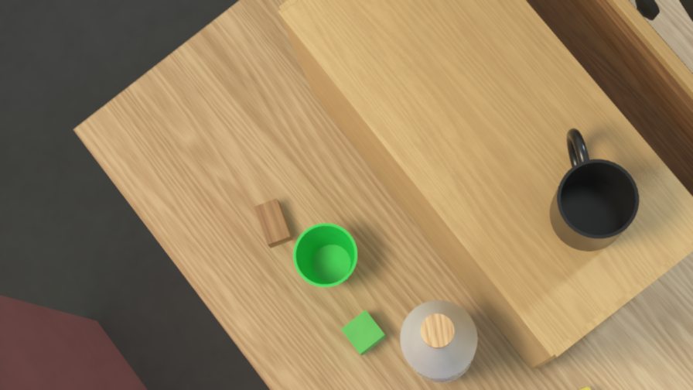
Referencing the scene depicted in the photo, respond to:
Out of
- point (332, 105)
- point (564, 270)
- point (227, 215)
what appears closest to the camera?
point (564, 270)

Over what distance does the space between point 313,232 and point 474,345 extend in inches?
9.89

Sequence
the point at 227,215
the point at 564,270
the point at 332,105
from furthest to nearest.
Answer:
the point at 227,215 > the point at 332,105 > the point at 564,270

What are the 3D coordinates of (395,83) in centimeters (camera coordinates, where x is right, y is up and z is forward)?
(4.6, 10.5, 113.3)

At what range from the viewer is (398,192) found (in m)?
1.323

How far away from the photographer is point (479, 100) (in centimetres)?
112.3

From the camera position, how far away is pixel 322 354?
1375 millimetres

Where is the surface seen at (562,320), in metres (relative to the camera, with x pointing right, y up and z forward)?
(0.194, -0.113, 1.080)

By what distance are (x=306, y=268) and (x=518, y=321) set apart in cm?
31.1

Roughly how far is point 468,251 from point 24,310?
989 mm

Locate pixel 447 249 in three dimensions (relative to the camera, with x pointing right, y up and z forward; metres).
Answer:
(0.106, -0.058, 1.270)

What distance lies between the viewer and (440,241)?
4.201 ft

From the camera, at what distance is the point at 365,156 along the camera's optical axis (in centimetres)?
139.4

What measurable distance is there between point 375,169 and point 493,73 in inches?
11.77

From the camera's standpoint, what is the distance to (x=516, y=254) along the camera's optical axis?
109.4 centimetres

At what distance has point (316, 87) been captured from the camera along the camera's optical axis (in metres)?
1.340

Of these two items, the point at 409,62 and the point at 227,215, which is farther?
the point at 227,215

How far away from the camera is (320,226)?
132.3 centimetres

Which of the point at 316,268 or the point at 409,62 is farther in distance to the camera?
the point at 316,268

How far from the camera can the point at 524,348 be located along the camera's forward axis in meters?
1.261

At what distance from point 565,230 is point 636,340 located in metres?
0.362

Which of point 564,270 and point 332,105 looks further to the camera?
point 332,105

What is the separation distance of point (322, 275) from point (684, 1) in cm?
50.1
